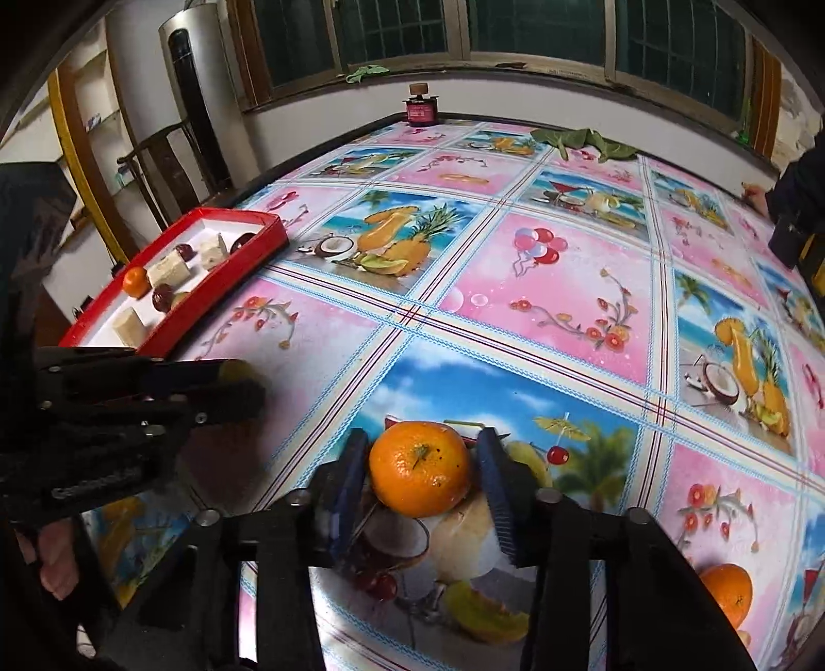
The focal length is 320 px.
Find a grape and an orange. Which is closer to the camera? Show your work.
Grape: at (234, 369), depth ≈ 14.3 cm
Orange: at (419, 468), depth ≈ 9.6 cm
Comparison: 9.6 < 14.3
Answer: orange
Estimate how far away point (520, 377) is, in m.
0.15
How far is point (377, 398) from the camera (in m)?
0.15
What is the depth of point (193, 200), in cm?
120.5
